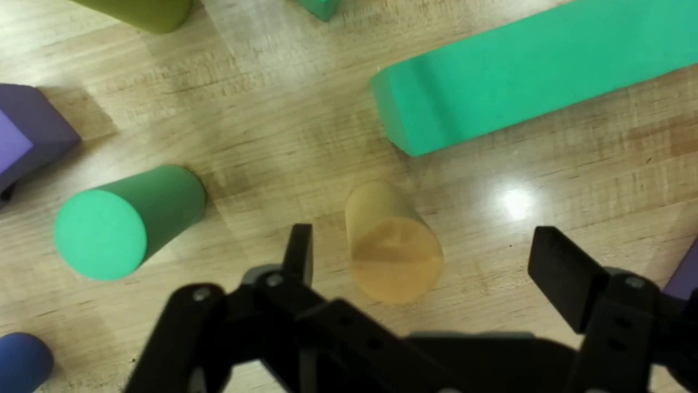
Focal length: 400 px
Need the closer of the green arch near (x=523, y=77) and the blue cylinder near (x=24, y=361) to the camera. The green arch.
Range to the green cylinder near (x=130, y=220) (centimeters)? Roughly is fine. 16 centimeters.
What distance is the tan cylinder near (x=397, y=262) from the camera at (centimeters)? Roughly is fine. 16 centimeters.
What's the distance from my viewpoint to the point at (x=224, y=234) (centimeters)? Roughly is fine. 24 centimeters.
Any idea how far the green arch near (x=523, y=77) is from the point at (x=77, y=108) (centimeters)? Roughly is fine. 23 centimeters.
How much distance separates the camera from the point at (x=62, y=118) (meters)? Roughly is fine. 0.22 meters.
